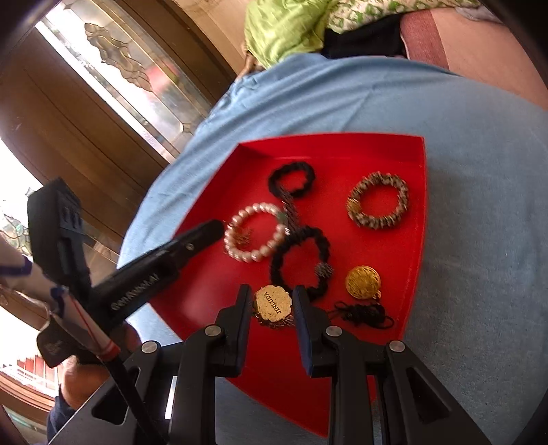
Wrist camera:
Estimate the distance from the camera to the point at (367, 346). 7.4 cm
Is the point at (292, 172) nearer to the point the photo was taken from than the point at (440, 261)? no
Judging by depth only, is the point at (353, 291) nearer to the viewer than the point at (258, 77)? yes
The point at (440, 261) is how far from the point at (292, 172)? 18.3 cm
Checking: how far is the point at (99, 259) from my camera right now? 70.3 cm
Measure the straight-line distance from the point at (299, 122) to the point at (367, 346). 31.5 cm
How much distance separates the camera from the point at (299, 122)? 29.4 cm
